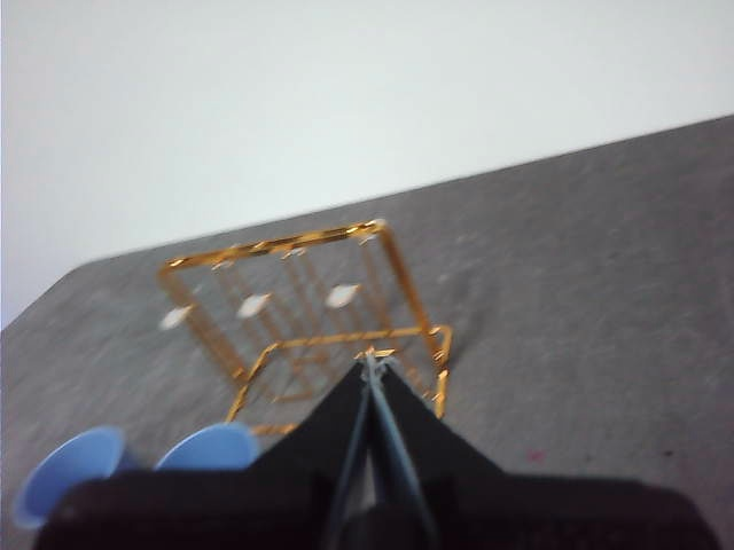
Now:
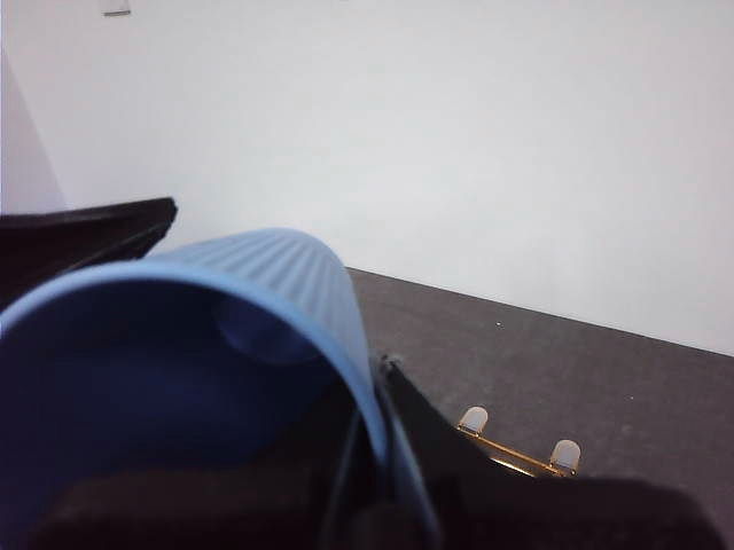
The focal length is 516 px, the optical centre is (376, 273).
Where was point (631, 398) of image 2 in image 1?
[466, 218]
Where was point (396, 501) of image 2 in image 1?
on the gripper
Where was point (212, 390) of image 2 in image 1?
out of view
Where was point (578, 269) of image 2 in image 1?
[393, 140]
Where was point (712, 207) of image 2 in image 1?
[464, 31]
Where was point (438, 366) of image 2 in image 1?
[302, 267]
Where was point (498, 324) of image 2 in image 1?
[348, 218]
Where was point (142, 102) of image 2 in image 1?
out of view
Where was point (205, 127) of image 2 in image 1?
[6, 152]
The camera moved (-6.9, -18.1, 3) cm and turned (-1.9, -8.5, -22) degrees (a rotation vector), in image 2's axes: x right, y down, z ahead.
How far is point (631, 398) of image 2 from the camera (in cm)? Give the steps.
In image 1: (466, 218)
Lens distortion: small
Without the rotation = (466, 218) rotated by (1.9, 8.5, 22) degrees = (564, 253)
Parallax in y = 253 - 398 = -145 px
Pixels from centre = 253 - 273 = -20 px
Depth = (focal length * move down - pixels from centre * move ahead) / parallax = (516 * (-18.1) - (-20) * 3) / (-145) = (-9339.6 - (-60)) / (-145) = -9279.6 / (-145) = 64.0 cm
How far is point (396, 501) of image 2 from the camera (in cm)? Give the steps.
In image 1: it moves with the camera, so can't triangulate
Depth by eye: about 9.5 cm
